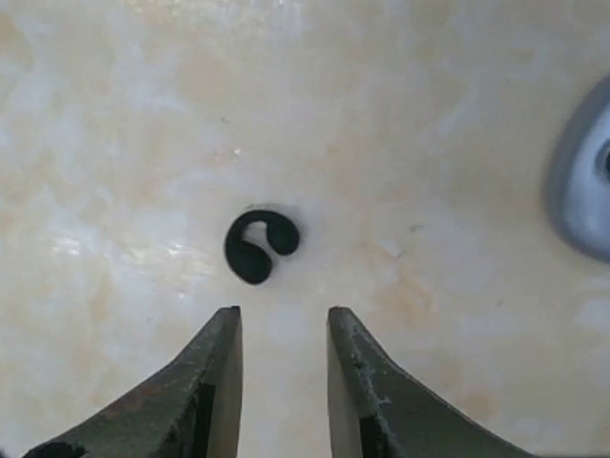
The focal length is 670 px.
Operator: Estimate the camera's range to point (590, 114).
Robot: 7.9 inches
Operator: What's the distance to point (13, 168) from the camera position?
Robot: 9.4 inches
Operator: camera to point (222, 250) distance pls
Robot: 9.5 inches
